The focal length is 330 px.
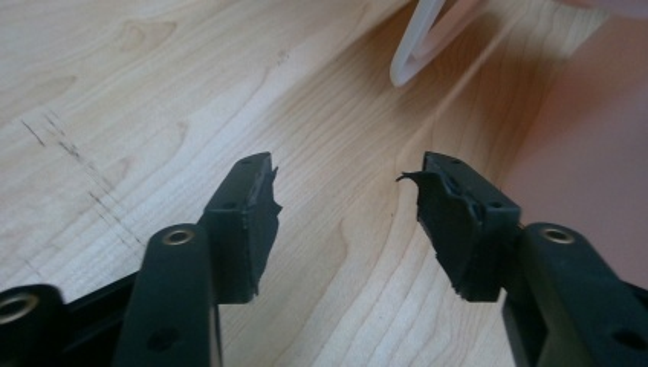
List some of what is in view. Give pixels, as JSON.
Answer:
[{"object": "box wall", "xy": [587, 115]}]

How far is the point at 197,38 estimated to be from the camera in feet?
0.668

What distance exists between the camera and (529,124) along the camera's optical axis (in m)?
0.239

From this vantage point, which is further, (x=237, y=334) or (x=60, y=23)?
(x=60, y=23)

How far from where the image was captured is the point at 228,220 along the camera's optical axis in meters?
0.077

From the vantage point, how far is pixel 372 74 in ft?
0.738

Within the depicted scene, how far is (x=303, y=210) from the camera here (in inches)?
6.59

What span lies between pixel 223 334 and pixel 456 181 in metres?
0.108

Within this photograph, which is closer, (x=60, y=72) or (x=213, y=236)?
(x=213, y=236)

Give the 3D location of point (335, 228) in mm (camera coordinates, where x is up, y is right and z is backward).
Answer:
(-22, 6, -167)

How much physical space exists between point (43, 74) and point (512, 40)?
0.336 meters

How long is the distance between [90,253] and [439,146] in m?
0.191

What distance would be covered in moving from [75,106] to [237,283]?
146 mm

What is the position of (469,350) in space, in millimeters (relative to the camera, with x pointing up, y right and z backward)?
(-78, 68, -154)

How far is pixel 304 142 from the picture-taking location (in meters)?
0.186

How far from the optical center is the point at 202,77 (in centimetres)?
19.1

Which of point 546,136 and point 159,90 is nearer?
point 159,90

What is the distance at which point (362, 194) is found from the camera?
0.589ft
